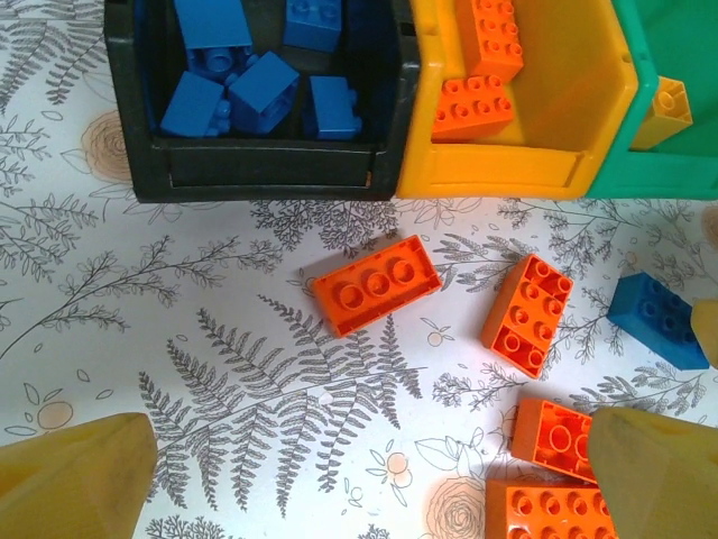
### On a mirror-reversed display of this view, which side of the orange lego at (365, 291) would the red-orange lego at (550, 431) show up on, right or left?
left

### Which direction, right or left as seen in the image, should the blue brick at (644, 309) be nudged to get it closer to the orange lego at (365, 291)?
left

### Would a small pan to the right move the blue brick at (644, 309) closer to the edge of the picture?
no

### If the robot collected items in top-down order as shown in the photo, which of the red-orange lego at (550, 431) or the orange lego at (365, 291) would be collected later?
the red-orange lego

